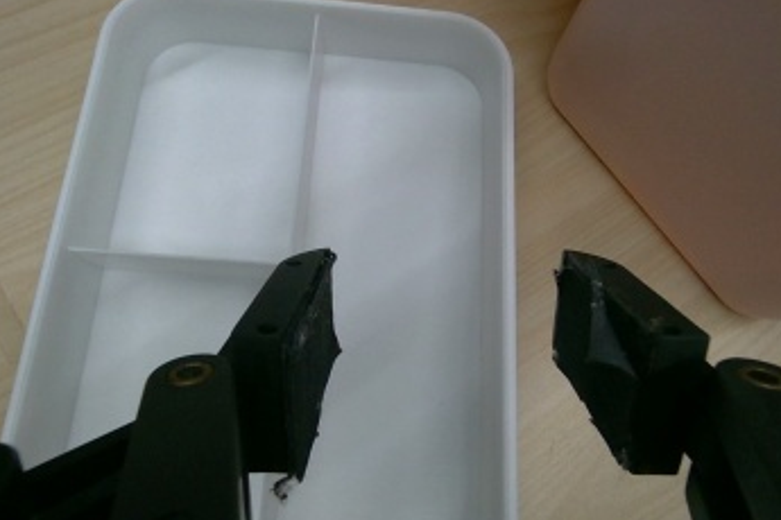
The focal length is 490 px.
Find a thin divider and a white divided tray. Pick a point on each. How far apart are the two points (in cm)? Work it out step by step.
Thin divider: at (299, 229), depth ≈ 19.6 cm
White divided tray: at (297, 120), depth ≈ 21.3 cm
Gap in the image plane ≈ 4.9 cm
Depth gap = 21.3 - 19.6 = 1.7 cm
Straight-line distance = √(gap in the image plane² + depth gap²) = √(4.9² + 1.7²) = 5.2 cm
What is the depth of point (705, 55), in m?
0.148
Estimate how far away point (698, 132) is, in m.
0.165
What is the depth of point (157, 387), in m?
0.068
